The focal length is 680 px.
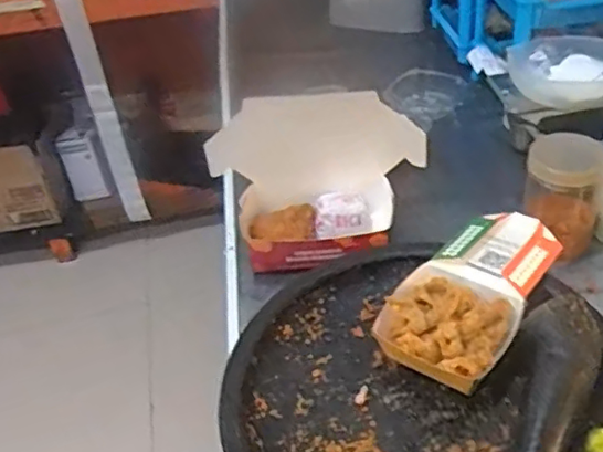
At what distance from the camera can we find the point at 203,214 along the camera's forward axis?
2.077 m

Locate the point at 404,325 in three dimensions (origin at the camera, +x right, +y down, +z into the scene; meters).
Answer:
(0.098, 0.094, 0.636)

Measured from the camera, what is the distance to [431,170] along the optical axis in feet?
3.374

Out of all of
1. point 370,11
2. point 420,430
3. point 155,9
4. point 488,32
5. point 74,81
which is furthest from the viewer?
point 74,81

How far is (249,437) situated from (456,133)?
2.123 ft

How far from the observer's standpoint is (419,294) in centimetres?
65.1

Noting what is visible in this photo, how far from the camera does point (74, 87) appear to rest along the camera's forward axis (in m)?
1.827

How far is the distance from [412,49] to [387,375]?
32.06 inches

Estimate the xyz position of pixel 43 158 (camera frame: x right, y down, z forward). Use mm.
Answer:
(-663, -174, 1826)

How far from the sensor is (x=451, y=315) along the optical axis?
24.93 inches

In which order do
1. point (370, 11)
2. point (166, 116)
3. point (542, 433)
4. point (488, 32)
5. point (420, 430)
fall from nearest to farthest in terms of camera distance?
point (542, 433) < point (420, 430) < point (488, 32) < point (370, 11) < point (166, 116)

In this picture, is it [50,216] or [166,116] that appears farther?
[166,116]

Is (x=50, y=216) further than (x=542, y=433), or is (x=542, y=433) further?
(x=50, y=216)

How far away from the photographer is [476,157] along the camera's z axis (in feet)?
3.375

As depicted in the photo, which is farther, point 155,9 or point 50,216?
point 50,216

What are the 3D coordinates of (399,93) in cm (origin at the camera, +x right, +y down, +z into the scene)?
(16.3, -21.9, 111.7)

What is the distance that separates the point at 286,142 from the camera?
85.0 cm

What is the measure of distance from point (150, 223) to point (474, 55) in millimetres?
1213

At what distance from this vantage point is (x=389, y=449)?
1.932 ft

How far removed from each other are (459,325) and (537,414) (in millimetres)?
116

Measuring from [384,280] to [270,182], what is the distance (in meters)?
0.236

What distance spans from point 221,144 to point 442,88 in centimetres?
45.4

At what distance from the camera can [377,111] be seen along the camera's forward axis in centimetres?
82.2
